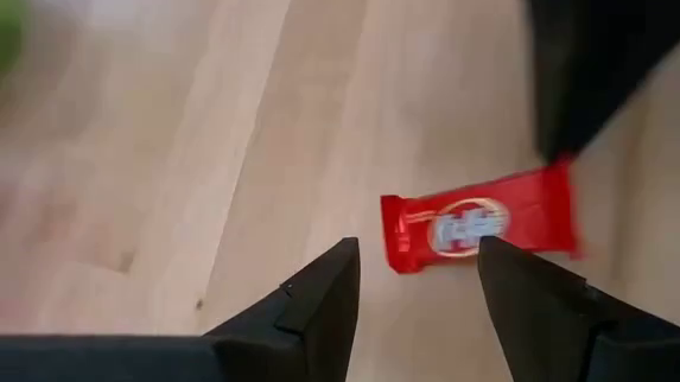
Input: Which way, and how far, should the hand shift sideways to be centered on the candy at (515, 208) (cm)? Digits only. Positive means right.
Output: +4.2
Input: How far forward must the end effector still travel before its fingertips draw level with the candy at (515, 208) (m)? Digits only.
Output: 0.044
